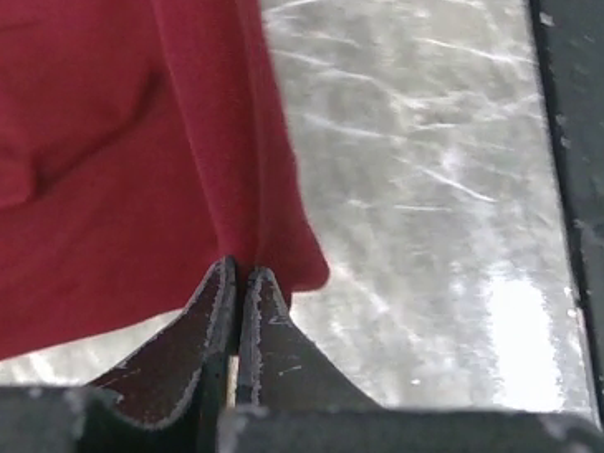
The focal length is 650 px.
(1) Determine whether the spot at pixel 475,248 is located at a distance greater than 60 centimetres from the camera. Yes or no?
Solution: no
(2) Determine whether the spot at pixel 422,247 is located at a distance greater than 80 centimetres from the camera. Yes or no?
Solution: no
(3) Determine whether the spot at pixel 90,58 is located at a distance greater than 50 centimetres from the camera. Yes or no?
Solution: no
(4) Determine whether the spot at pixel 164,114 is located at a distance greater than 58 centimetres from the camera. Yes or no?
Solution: no
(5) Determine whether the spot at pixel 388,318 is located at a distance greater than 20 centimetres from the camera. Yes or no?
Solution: yes
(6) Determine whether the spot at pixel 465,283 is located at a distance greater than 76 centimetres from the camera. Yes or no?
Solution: no
